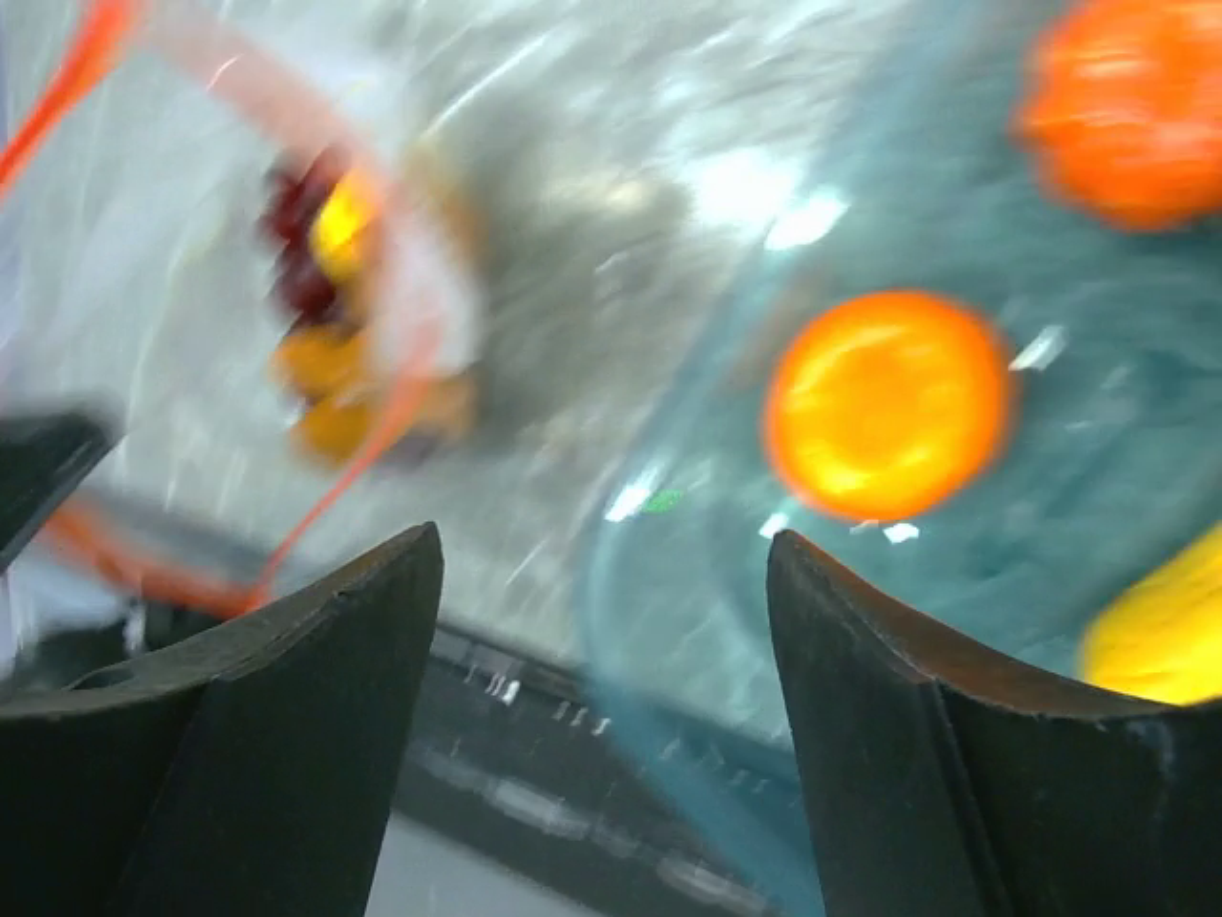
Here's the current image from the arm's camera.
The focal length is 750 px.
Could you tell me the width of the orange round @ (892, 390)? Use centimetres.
Around 7.9 cm, I'd say.
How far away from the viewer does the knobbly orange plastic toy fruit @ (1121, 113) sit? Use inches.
Approximately 8.6 in.
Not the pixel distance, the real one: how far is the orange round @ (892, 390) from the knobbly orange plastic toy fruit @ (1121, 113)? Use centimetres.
It's about 10.2 cm.
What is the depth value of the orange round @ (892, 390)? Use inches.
Somewhere near 10.0 in.
